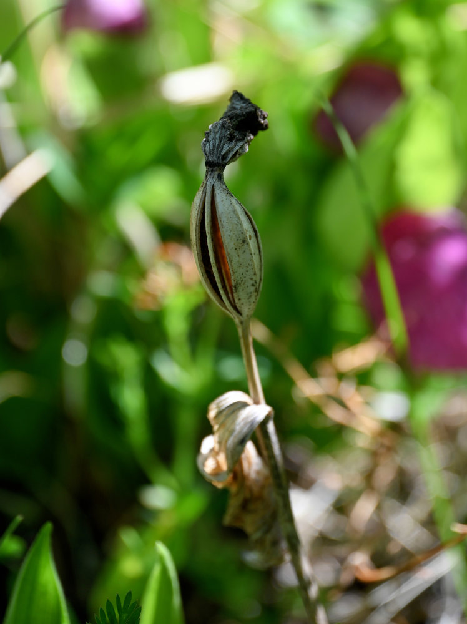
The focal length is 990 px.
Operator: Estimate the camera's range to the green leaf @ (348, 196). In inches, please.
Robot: It's about 11.3 inches away.
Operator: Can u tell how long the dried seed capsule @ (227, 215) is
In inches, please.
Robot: That's around 1.5 inches.
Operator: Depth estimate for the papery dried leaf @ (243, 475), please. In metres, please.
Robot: I'd estimate 0.180 metres.
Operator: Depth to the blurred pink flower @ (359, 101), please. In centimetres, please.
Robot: Somewhere near 29.2 centimetres.
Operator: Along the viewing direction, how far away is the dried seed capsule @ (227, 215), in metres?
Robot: The dried seed capsule @ (227, 215) sits about 0.160 metres away.
